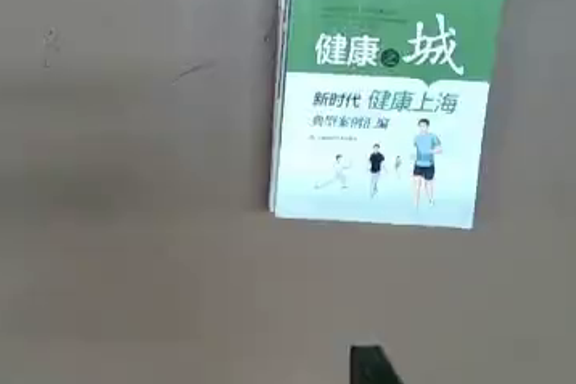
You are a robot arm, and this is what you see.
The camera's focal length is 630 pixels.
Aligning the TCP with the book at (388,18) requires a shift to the right.
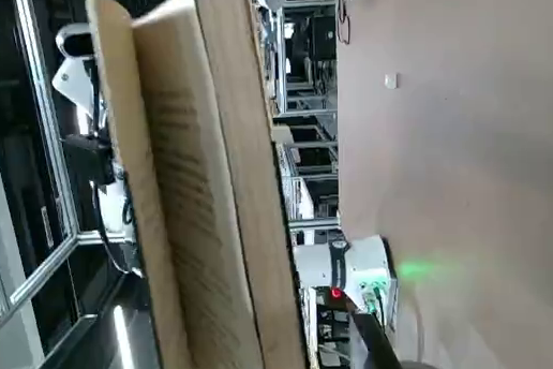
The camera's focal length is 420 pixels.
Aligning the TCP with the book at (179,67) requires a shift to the left.
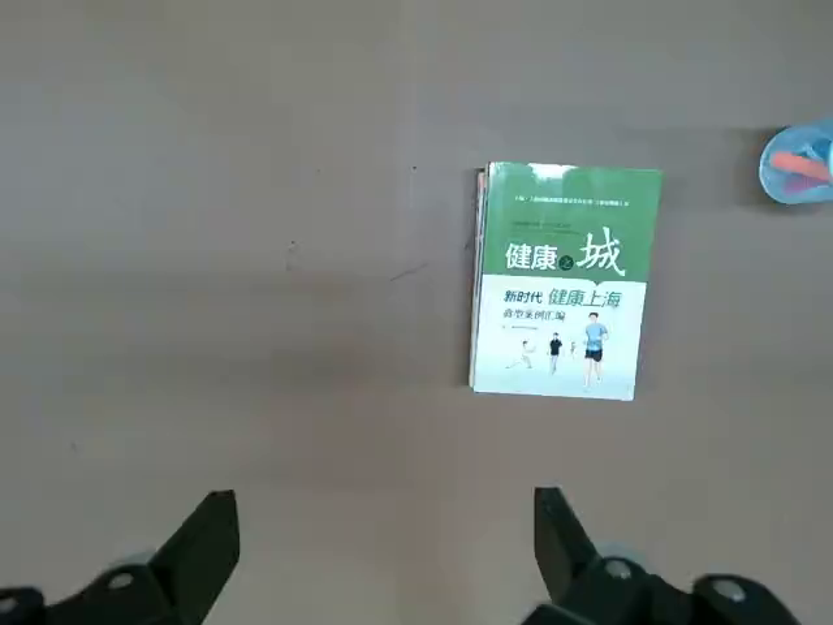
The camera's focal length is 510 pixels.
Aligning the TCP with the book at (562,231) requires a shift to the right.
